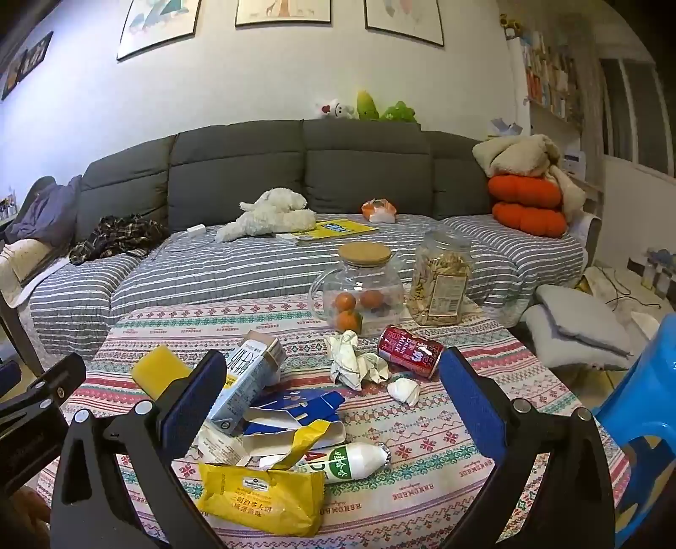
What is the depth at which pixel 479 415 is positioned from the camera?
0.070m

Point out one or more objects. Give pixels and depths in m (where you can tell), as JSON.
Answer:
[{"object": "milk carton", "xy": [249, 372], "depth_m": 0.246}, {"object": "table", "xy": [429, 450], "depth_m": 0.215}, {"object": "yellow wrapper", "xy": [259, 501]}, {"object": "yellow sponge", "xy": [158, 372], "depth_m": 0.234}, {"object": "torn blue box", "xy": [291, 408], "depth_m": 0.214}, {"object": "red can", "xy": [407, 353], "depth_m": 0.312}]

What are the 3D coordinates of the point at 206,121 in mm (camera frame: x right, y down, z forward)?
(-600, -749, 964)

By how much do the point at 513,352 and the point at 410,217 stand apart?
0.731 m

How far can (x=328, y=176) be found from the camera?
0.984 meters

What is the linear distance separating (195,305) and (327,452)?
0.397m

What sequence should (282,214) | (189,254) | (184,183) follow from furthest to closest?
(184,183) > (282,214) > (189,254)

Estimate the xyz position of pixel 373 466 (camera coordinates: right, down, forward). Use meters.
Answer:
(0.036, 0.162, 0.182)

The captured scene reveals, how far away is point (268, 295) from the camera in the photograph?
515 mm

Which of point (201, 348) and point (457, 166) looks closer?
point (201, 348)

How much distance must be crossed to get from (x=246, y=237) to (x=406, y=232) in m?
0.469

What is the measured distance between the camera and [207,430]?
0.228 m

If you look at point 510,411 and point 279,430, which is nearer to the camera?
point 510,411

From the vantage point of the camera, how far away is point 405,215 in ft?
3.334

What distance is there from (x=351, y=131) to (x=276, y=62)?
0.553 m

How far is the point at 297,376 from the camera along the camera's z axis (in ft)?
1.071

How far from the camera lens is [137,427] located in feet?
0.168

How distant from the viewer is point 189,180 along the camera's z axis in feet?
2.888
